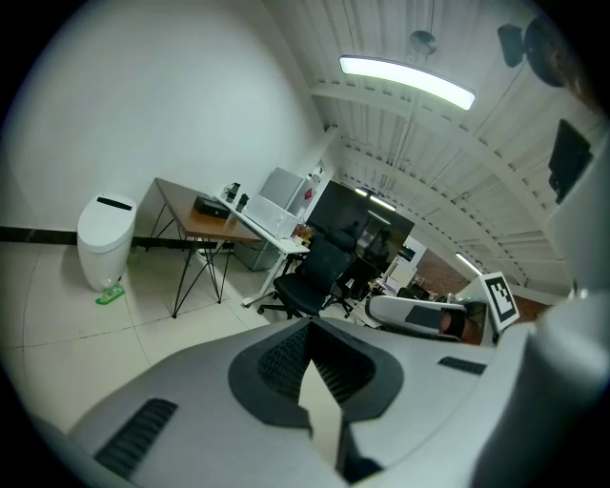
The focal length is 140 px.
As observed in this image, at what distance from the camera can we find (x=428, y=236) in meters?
3.677

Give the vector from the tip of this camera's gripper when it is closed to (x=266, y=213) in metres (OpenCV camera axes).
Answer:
(-0.389, -0.356, 1.187)

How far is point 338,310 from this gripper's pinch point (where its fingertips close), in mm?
2518

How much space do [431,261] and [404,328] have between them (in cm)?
692.2

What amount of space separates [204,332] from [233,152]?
1.744 m

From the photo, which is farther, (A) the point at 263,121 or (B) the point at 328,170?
(B) the point at 328,170

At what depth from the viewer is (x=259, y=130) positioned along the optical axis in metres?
1.394

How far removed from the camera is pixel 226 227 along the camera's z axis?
34.99 inches

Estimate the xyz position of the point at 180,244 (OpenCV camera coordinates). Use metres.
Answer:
(-1.475, -0.024, 1.369)

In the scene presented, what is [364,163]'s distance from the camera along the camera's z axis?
8.821ft

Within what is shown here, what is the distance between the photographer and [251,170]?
5.500 feet

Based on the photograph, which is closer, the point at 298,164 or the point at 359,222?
the point at 359,222

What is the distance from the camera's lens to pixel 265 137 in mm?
1522

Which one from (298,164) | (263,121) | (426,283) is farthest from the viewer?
(426,283)

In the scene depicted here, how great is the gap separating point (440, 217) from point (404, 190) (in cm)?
117.2

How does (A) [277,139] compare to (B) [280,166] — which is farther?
(B) [280,166]

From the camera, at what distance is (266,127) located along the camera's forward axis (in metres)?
1.434

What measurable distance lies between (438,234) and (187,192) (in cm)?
544.4

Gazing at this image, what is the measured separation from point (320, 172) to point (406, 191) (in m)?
2.078

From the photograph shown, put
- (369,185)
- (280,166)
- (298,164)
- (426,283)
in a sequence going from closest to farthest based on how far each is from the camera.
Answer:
(280,166) → (298,164) → (369,185) → (426,283)

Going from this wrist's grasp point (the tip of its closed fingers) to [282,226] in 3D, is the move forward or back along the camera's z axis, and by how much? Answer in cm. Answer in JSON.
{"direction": "forward", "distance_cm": 116.6}

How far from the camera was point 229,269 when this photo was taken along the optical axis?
5.584 feet

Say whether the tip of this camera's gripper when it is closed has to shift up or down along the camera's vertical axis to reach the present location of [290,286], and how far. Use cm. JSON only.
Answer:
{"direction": "down", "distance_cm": 31.6}

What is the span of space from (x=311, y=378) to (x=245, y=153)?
95.08 inches

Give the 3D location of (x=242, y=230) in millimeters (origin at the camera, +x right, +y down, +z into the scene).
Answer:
(-496, -125, 1047)

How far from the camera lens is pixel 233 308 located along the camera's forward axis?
48.06 inches

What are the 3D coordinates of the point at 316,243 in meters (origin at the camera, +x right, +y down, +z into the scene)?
(0.105, -0.033, 1.621)
